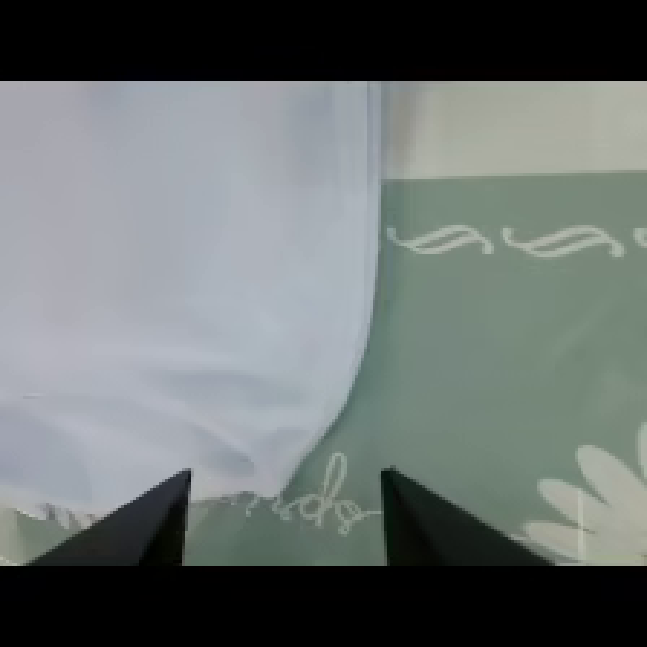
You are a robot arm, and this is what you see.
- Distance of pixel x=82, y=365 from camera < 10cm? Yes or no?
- No.
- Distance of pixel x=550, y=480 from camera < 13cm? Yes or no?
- No.
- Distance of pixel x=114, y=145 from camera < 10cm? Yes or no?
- No.
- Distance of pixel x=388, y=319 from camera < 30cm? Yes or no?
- Yes.
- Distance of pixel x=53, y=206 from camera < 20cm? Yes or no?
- No.
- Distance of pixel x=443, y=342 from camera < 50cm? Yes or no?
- Yes.
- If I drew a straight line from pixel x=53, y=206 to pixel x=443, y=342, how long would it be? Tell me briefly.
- Straight line: 17cm.
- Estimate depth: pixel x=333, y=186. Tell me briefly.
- Approximately 22cm.
